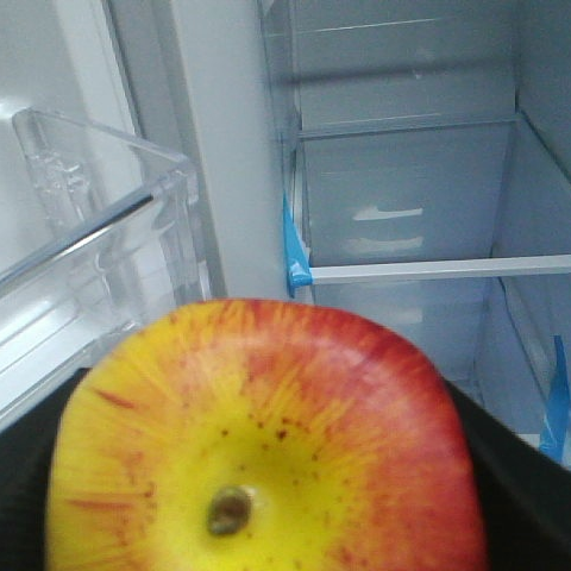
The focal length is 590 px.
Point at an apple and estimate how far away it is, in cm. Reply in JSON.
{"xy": [264, 440], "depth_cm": 8.2}
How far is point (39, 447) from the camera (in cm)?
8.3
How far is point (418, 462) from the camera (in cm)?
7.9
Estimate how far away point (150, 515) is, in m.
0.070
